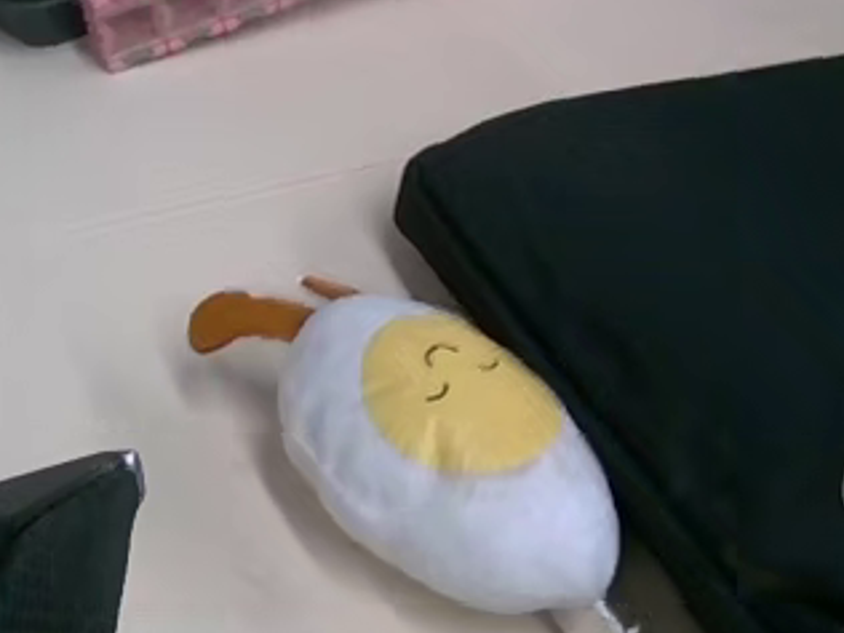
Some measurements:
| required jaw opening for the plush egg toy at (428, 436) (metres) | 0.056 |
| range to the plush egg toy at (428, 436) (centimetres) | 23.3 |
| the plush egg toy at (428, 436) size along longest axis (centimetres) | 9.5 |
